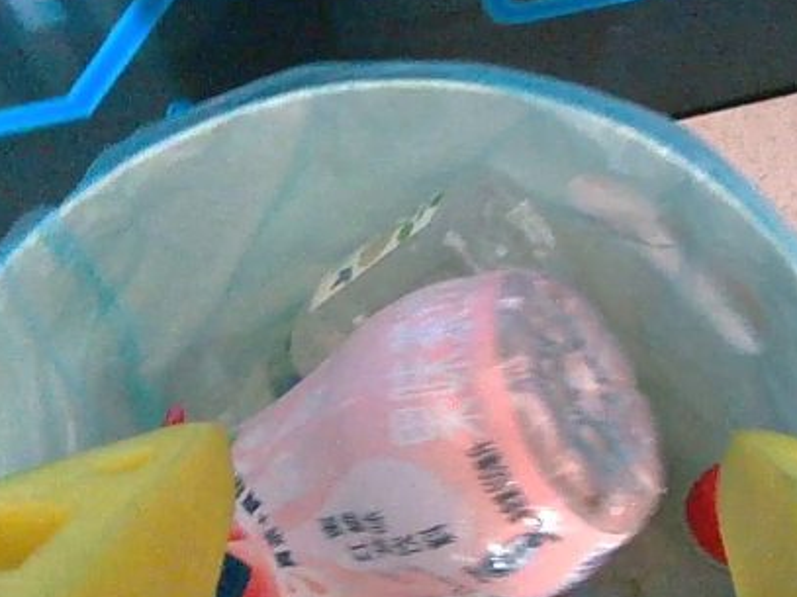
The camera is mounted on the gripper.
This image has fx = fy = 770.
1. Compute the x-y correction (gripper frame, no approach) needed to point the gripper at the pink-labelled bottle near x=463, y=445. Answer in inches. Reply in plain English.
The in-plane displacement from the gripper axis to the pink-labelled bottle near x=463, y=445 amounts to 0.1 in left and 1.1 in down.
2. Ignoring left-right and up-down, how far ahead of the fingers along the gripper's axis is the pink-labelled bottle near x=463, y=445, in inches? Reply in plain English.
The axial distance from the jaws to the pink-labelled bottle near x=463, y=445 is 1.2 in.
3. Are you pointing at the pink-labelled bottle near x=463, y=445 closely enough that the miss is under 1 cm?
No.
